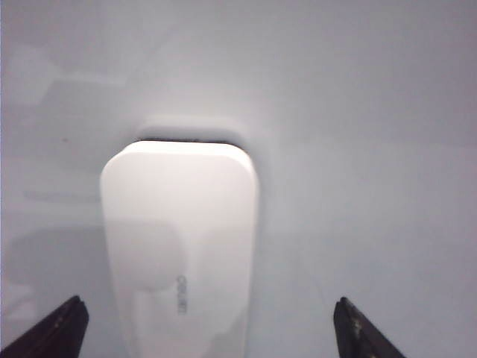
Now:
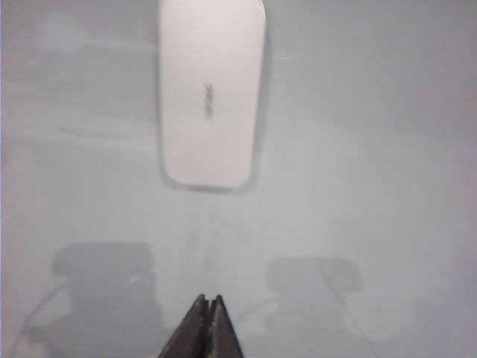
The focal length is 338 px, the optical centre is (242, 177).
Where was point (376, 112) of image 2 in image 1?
[416, 271]
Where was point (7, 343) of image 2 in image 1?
out of view
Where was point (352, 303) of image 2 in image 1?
out of view
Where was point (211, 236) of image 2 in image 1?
out of view
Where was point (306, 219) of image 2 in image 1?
out of view
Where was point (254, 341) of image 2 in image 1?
out of view
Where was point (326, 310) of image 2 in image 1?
out of view
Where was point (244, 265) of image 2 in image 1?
out of view
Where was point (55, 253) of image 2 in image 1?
out of view
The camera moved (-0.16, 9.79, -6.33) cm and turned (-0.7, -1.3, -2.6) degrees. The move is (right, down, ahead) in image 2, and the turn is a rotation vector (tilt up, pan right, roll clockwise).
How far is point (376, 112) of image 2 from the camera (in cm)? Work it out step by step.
Same point in image 1: (416, 271)
Lens distortion: small
With the camera's turn undone = (416, 271) rotated by (0.7, 1.3, 2.6) degrees = (421, 276)
Disparity in y = 276 − 112 = 164 px
Pixels from centre = 276 − 177 = 99 px
Depth = (focal length × move down − pixels from centre × move ahead) / disparity = (338 × 9.79 − 99 × (-6.33)) / 164 = (3309.02 − (-626.67)) / 164 = 3935.69 / 164 = 24.0 cm
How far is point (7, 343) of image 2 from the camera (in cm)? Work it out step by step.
Same point in image 1: out of view, so can't triangulate
Depth ≈ 32.6 cm
